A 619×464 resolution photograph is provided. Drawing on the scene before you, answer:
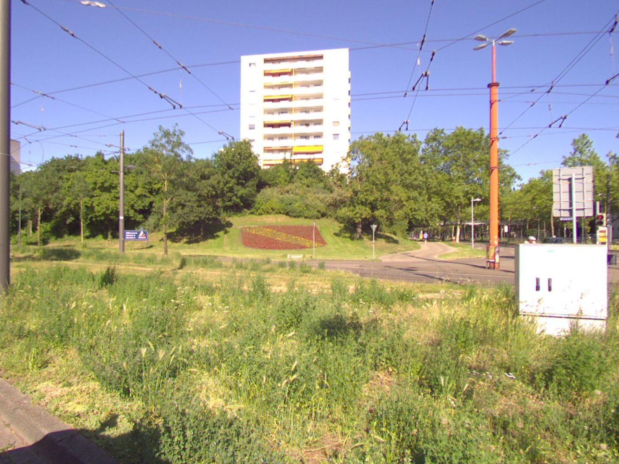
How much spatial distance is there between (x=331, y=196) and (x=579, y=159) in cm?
3061

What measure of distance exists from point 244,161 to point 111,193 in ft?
56.0

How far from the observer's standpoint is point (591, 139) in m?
57.2

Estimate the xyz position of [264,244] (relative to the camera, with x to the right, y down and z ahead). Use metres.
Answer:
(-4.72, 1.29, 44.19)

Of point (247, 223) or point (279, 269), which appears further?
point (247, 223)

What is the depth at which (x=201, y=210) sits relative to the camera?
141 ft

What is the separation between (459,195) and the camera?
69.7m

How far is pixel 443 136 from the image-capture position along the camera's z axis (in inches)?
3020

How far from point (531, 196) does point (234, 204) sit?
188ft

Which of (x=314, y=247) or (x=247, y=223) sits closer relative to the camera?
(x=314, y=247)

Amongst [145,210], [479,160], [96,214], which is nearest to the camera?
[96,214]

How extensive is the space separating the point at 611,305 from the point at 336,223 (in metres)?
46.8

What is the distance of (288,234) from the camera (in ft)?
158

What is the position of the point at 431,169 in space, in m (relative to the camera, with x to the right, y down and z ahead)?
(19.76, -9.95, 72.20)

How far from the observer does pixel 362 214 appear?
146ft

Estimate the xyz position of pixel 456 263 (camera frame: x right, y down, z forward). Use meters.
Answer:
(9.76, 2.07, 29.96)

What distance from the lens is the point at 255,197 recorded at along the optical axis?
182 ft

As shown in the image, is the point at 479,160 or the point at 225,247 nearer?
the point at 225,247

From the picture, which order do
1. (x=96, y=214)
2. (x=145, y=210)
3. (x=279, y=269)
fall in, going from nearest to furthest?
(x=279, y=269), (x=96, y=214), (x=145, y=210)

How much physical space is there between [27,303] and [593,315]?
29.1 ft

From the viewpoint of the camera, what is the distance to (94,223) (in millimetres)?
61985

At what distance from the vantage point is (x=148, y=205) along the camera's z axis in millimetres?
53252

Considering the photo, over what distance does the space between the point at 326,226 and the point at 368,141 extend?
10785mm
